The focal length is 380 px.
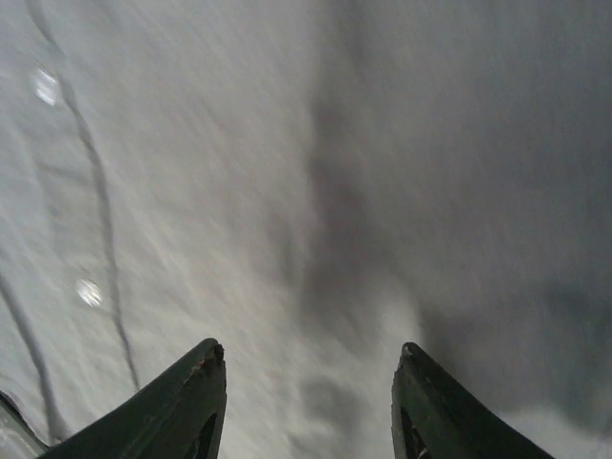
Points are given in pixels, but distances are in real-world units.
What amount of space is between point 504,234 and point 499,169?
0.015 metres

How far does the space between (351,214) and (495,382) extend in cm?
5.7

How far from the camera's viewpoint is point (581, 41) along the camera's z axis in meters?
0.066

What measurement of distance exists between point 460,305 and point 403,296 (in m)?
0.015

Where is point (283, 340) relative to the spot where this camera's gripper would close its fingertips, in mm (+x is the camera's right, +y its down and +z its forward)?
(-9, 7, 37)

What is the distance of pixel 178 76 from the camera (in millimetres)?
118

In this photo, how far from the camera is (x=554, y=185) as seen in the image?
0.076 metres

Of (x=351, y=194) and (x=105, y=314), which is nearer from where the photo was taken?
(x=351, y=194)

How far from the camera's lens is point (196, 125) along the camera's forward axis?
122mm

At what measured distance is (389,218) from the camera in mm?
98

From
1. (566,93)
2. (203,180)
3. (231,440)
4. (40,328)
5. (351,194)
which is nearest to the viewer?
(566,93)

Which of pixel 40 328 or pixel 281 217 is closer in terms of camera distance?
pixel 281 217

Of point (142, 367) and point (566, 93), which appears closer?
point (566, 93)

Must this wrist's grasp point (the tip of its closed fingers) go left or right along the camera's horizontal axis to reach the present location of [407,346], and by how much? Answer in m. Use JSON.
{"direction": "right", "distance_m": 0.023}

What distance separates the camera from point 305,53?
0.094m

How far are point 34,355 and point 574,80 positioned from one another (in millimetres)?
321

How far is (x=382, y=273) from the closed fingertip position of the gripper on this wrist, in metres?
0.029

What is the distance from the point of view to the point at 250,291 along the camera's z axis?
13.3cm

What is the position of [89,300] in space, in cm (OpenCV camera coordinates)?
(-11.4, 3.8, 19.5)

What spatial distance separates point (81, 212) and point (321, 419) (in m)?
0.140

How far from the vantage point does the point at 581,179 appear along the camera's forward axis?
0.073 meters

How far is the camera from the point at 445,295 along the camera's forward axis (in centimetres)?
9.5

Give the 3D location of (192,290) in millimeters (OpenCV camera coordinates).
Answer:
(-45, 25, 150)

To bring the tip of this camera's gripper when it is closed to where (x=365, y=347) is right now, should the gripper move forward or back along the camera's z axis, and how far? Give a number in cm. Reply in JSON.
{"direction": "forward", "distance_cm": 1.9}

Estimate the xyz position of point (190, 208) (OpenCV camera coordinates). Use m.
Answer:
(-0.042, -0.007, 0.136)

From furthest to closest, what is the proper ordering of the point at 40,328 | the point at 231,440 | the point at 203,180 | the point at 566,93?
1. the point at 40,328
2. the point at 231,440
3. the point at 203,180
4. the point at 566,93
